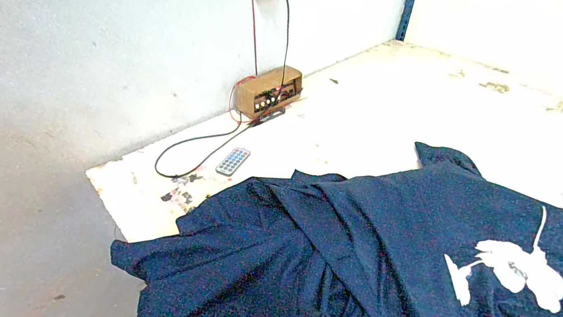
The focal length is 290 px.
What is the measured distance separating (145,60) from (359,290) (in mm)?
562

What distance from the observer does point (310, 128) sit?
72.2cm

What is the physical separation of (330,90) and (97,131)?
60.3 cm

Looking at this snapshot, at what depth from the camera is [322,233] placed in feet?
1.346

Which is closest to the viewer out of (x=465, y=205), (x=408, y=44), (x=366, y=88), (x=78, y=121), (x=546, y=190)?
(x=465, y=205)

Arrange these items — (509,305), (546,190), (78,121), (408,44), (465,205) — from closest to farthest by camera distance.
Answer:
(509,305), (465,205), (78,121), (546,190), (408,44)

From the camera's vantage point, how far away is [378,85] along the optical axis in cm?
89.9

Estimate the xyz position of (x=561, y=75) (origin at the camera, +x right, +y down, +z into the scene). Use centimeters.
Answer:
(136.5, -40.3, 140.4)

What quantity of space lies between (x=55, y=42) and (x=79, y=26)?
51 millimetres

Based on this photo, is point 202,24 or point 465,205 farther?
point 202,24

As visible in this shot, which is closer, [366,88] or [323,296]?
[323,296]

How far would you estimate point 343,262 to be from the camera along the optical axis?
0.380 meters

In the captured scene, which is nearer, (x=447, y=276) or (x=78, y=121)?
(x=447, y=276)

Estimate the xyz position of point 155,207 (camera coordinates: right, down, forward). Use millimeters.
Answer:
(-226, 89, 517)

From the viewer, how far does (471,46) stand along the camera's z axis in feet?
5.091

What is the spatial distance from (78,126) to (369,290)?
545 millimetres

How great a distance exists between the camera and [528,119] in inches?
30.15

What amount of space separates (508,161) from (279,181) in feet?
1.696

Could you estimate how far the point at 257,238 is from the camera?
1.415ft

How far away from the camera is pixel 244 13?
66.9 cm

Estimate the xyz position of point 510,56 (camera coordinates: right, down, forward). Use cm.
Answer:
(117.3, -52.1, 147.7)

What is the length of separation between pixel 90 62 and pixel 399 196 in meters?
0.554

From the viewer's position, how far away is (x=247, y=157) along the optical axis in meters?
0.625
